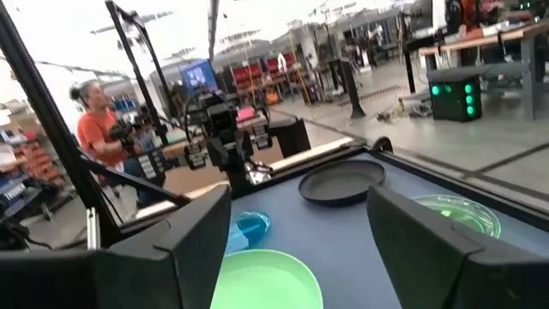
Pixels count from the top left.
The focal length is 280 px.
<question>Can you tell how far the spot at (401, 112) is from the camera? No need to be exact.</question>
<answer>360 centimeters</answer>
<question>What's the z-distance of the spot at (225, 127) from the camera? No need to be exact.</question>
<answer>60 centimeters</answer>
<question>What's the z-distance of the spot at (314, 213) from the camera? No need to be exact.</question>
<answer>55 centimeters</answer>
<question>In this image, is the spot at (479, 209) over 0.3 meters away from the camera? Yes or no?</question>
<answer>yes</answer>
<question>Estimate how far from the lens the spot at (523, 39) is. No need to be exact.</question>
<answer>230 centimeters</answer>
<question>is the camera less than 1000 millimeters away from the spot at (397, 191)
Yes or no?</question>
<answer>yes</answer>
